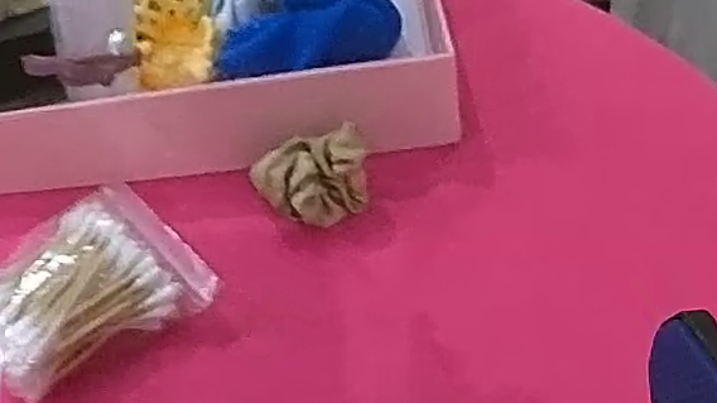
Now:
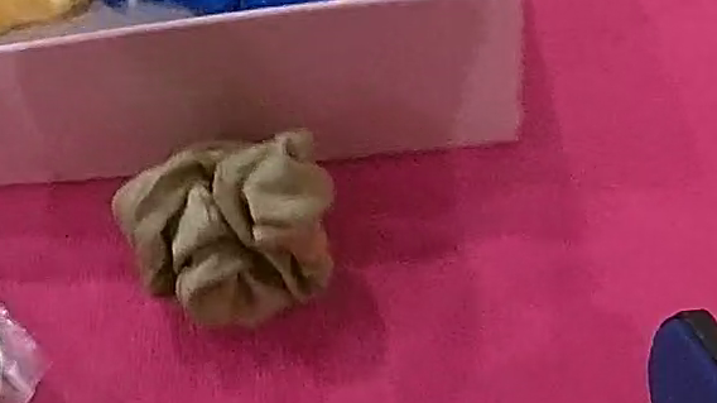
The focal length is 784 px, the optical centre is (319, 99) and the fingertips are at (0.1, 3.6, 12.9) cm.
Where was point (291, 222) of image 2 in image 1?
[353, 161]
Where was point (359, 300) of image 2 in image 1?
[381, 214]
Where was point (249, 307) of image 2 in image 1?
[327, 214]
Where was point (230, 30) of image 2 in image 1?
[307, 80]
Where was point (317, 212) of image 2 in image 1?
[364, 157]
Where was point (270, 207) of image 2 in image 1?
[343, 154]
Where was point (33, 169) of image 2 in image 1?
[195, 166]
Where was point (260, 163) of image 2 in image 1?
[334, 136]
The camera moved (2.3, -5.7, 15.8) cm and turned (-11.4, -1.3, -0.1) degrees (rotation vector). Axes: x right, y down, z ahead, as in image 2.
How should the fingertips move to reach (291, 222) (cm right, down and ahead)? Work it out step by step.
Same point in image 1: (353, 161)
Lens distortion: small
With the camera's turn undone = (353, 161) rotated by (11.4, 1.3, 0.1) degrees = (371, 4)
Shift in y = 4 - 222 = -218 px
Pixels from centre = 4 - 99 = -95 px
Depth = (focal length · move down - pixels from centre · move ahead) / shift = (784 · (-5.7) - (-95) · 15.8) / (-218) = (-4468.8 - (-1501)) / (-218) = -2967.8 / (-218) = 13.6 cm
Right of the camera = (x - centre x) · depth / focal length = (291 - 319) · 13.6 / 784 = -0.5 cm
Down from the camera = (y - centre y) · depth / focal length = (222 - 99) · 13.6 / 784 = 2.1 cm
Offset = (right, down, depth) - fingertips = (-0.5, 2.1, 13.6) - (0.1, 3.6, 12.9) = (-0.6, -1.5, 0.7) cm
Between the fingers? maybe
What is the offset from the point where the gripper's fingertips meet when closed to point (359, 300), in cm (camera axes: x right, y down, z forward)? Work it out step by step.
Same point in image 1: (381, 214)
Lens distortion: small
With the camera's turn undone = (381, 214) rotated by (11.4, 1.3, 0.1) degrees = (398, 57)
Shift in y = 57 - 300 = -243 px
Pixels from centre = 57 - 99 = -42 px
Depth = (focal length · move down - pixels from centre · move ahead) / shift = (784 · (-5.7) - (-42) · 15.8) / (-243) = (-4468.8 - (-663.6)) / (-243) = -3805.2 / (-243) = 15.7 cm
Right of the camera = (x - centre x) · depth / focal length = (359 - 319) · 15.7 / 784 = 0.8 cm
Down from the camera = (y - centre y) · depth / focal length = (300 - 99) · 15.7 / 784 = 4.0 cm
Offset = (right, down, depth) - fingertips = (0.8, 4.0, 15.7) - (0.1, 3.6, 12.9) = (0.7, 0.4, 2.8) cm
Between the fingers? no
